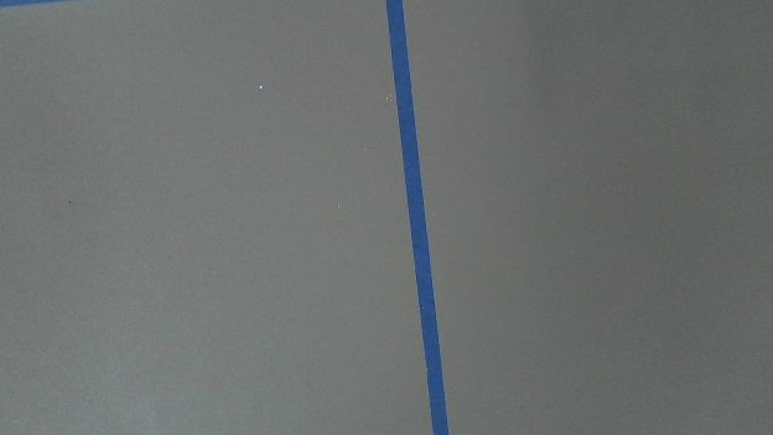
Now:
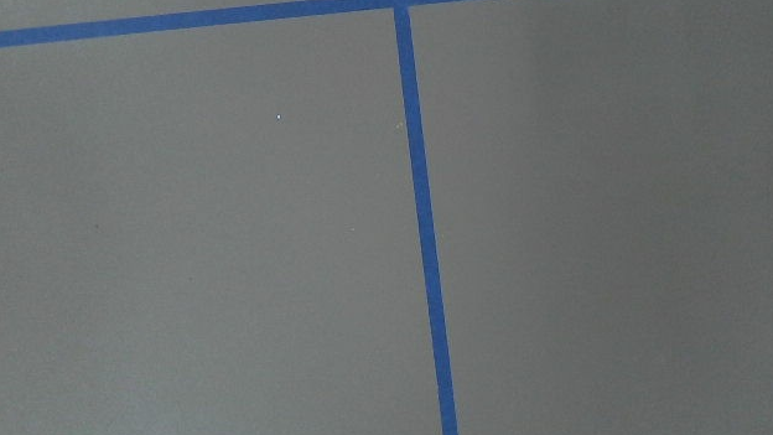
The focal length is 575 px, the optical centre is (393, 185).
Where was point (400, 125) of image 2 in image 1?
[389, 97]
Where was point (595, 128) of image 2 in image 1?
[594, 101]
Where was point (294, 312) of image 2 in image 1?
[278, 292]
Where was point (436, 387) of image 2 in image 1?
[426, 369]
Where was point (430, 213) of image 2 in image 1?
[420, 190]
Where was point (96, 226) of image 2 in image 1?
[70, 201]
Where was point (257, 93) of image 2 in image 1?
[237, 62]
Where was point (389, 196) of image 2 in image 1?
[377, 172]
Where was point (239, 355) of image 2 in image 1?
[221, 335]
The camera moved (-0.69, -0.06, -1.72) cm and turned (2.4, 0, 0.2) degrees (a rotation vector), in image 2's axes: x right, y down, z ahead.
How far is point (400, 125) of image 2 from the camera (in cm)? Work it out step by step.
In image 1: (389, 97)
Lens distortion: small
With the camera's turn undone = (389, 97) rotated by (-2.4, 0, -0.2) degrees = (389, 122)
Shift in x = 389 - 400 = -11 px
Pixels from centre = 389 - 393 = -4 px
Depth = (focal length * move right - pixels from centre * move ahead) / shift = (575 * (-0.69) - (-4) * (-1.72)) / (-11) = (-396.75 - 6.88) / (-11) = -403.63 / (-11) = 36.7 cm
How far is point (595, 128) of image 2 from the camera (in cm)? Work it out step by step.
In image 1: (594, 101)
Lens distortion: small
With the camera's turn undone = (594, 101) rotated by (-2.4, 0, -0.2) degrees = (593, 125)
Shift in y = 125 - 128 = -3 px, too small to triangulate
Depth ~ 38.2 cm
